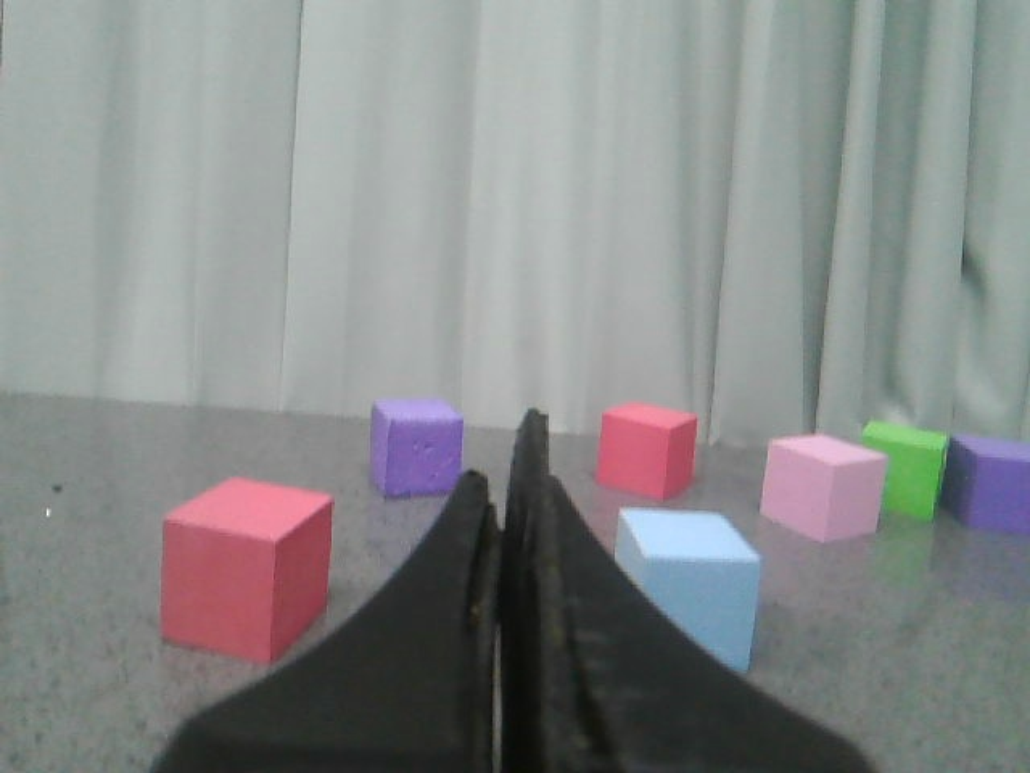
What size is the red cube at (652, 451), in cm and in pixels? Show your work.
True size ≈ 8.1 cm
Endpoints: (599, 445), (693, 456)
Apparent size = √((693 - 599)² + (456 - 445)²) = 95 px
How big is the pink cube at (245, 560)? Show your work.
True size ≈ 8.8 cm
Endpoints: (238, 656), (251, 481)
Apparent size = √((251 - 238)² + (656 - 481)²) = 175 px
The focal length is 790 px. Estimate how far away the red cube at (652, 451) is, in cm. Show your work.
Depth = focal length · true size / apparent size = 790 · 8.1 / 95 = 67.4 cm
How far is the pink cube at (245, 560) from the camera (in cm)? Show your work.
Depth = focal length · true size / apparent size = 790 · 8.8 / 175 = 39.7 cm
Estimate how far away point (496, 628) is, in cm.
9.7
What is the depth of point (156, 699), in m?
0.34
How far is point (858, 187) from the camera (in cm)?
77.2
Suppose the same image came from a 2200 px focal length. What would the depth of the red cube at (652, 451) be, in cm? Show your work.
Depth = focal length · true size / apparent size = 2200 · 8.1 / 95 = 187.6 cm
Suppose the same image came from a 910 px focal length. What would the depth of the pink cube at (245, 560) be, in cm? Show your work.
Depth = focal length · true size / apparent size = 910 · 8.8 / 175 = 45.8 cm
